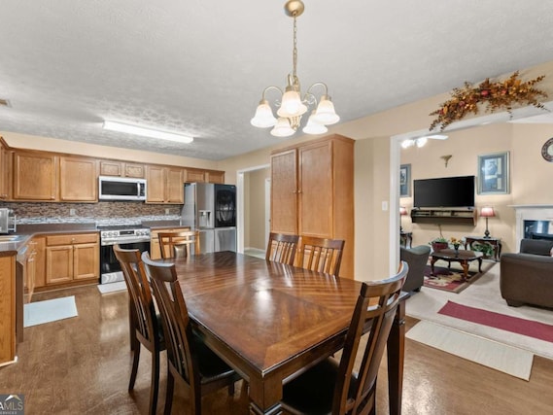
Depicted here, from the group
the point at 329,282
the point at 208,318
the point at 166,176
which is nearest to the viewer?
the point at 208,318

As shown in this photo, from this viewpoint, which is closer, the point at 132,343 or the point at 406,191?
the point at 132,343

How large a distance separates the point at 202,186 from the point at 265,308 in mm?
4243

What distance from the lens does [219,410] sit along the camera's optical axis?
5.21ft

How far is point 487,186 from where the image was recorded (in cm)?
592

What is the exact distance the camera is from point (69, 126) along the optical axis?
11.7 ft

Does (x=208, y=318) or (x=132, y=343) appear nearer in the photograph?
(x=208, y=318)

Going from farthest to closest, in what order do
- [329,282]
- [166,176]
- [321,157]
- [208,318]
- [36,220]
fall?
[166,176], [36,220], [321,157], [329,282], [208,318]

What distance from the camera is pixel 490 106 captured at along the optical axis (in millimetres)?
2389

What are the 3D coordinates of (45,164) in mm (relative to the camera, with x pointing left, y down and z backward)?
(3586, -664, -3975)

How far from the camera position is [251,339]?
967 millimetres

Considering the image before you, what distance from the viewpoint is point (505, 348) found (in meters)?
2.26

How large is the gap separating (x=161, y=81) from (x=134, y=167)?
2.96 m

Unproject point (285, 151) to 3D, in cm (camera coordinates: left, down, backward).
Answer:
(-12, -78, -358)

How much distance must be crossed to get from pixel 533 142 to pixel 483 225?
1.92 metres

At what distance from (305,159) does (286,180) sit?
0.41 meters

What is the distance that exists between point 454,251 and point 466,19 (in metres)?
4.08

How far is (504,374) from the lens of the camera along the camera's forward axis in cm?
192

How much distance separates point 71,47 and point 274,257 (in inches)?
91.4

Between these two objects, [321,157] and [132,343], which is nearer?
[132,343]

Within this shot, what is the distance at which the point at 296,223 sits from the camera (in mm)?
3414

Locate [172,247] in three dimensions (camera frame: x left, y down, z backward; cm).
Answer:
(115, 44, -285)

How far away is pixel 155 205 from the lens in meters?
5.34
